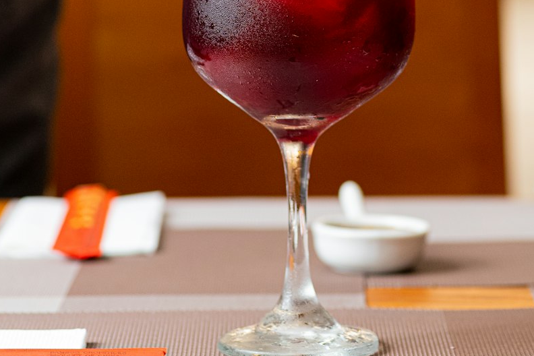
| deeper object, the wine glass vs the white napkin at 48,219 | The white napkin |
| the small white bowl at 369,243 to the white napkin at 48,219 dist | 20 centimeters |
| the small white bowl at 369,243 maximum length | 6 centimeters |
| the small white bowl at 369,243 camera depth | 92 centimeters |
